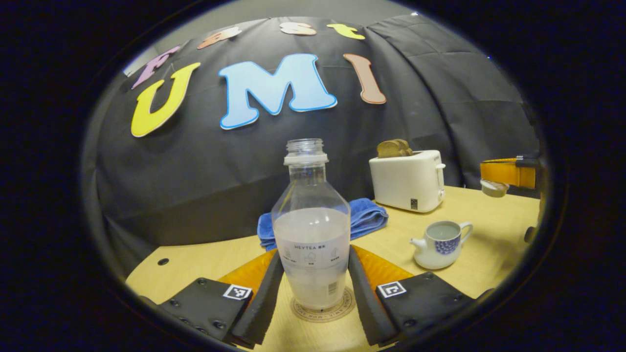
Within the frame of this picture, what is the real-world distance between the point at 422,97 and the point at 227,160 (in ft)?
2.767

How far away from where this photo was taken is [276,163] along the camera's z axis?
41.7 centimetres

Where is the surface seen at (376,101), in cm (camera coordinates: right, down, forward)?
(23.9, -33.1, 48.8)

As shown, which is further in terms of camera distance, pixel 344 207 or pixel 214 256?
pixel 214 256

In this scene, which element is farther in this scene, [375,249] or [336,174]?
[336,174]

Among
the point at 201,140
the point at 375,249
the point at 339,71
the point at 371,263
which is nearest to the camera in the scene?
the point at 371,263

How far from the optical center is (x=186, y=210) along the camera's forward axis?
14.29 inches

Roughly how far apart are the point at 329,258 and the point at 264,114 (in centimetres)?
44.5

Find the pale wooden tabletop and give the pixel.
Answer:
(469,274)

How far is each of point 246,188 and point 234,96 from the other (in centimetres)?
33.1

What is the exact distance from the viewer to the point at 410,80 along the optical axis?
489mm

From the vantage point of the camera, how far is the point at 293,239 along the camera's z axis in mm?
93

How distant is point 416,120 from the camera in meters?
0.508

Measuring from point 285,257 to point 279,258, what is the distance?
1.7 centimetres

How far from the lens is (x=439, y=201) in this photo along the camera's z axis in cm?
32.0

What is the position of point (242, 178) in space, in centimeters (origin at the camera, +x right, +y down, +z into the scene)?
(-19.5, -0.3, 39.9)

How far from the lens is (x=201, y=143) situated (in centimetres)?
36.4

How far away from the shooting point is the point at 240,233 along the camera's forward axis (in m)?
0.420

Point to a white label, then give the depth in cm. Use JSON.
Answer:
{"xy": [311, 230], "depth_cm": 9.3}
